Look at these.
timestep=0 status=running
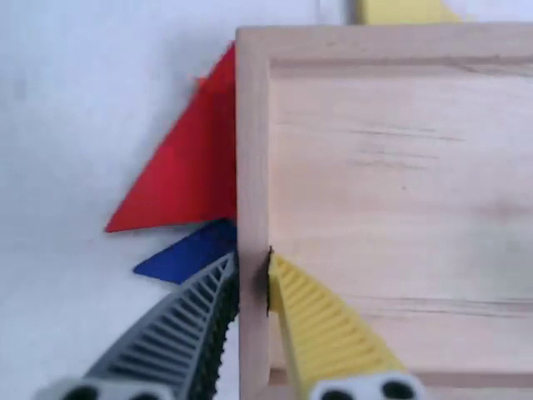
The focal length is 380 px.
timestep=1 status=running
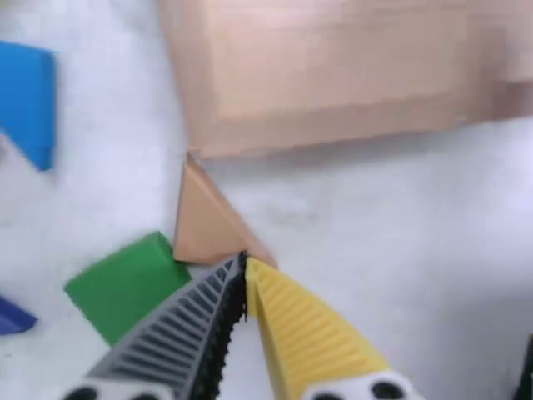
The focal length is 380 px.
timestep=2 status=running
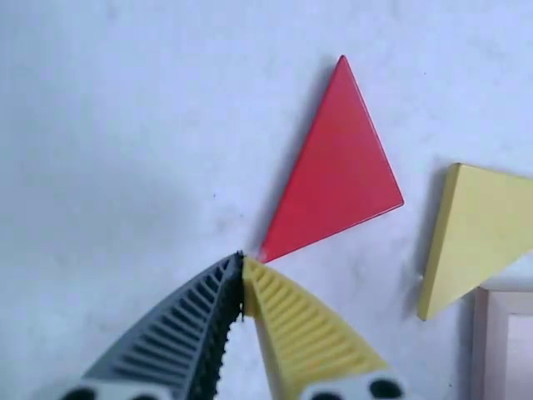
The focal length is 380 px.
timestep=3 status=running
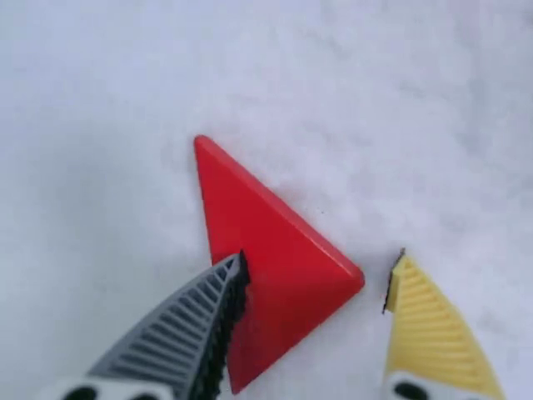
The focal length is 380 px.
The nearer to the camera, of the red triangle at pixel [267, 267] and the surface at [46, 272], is the red triangle at pixel [267, 267].
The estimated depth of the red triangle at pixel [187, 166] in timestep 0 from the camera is 16cm.
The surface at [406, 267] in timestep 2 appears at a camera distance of 16cm.
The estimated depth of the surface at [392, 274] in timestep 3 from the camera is 11cm.
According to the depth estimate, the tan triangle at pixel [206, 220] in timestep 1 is 12cm from the camera.
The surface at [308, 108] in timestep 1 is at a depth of 11cm.
